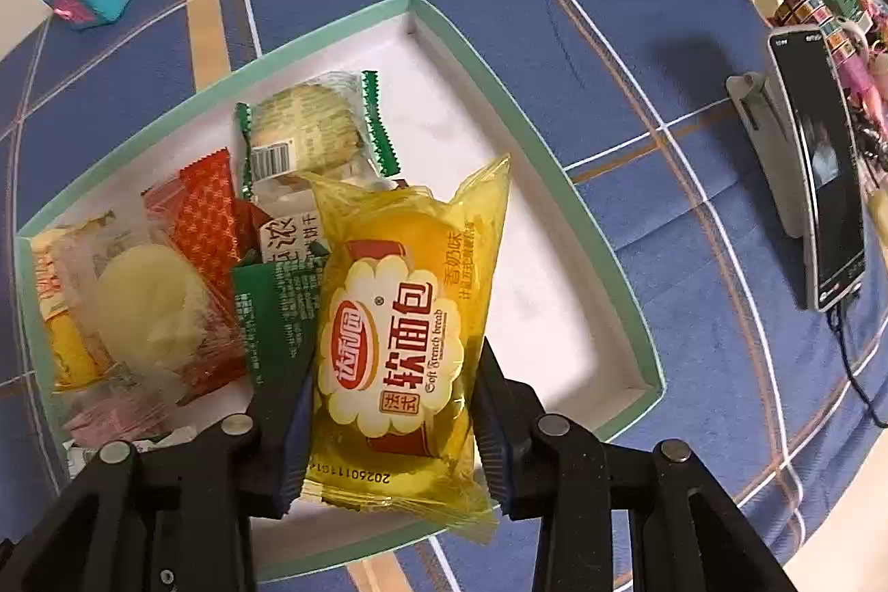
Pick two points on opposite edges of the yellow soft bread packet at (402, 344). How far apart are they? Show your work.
Physical size ≈ 3.8 cm
Opposite edges: (318, 342), (481, 346)
Apparent size = sqrt((481 - 318)^2 + (346 - 342)^2) = 163 px
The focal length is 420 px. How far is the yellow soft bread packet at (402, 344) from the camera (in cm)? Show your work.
Depth = focal length * physical size / apparent size = 420 * 3.8 / 163 = 9.8 cm
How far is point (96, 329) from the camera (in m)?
0.164
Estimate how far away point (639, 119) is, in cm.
19.5
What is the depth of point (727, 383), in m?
0.154
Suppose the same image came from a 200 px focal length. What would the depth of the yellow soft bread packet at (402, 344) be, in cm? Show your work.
Depth = focal length * physical size / apparent size = 200 * 3.8 / 163 = 4.7 cm
